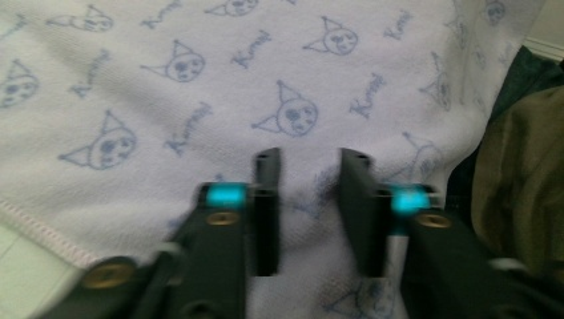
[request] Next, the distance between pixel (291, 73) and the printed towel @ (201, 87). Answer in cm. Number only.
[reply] 4.5
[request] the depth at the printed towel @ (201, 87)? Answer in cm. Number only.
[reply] 13.3
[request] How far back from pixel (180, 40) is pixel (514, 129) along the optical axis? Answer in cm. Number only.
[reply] 8.1
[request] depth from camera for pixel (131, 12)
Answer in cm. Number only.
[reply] 16.0
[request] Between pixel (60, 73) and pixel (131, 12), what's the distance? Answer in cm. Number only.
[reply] 5.6
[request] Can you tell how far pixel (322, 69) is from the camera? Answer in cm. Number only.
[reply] 15.0
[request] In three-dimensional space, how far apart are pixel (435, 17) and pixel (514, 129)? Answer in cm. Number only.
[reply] 12.9
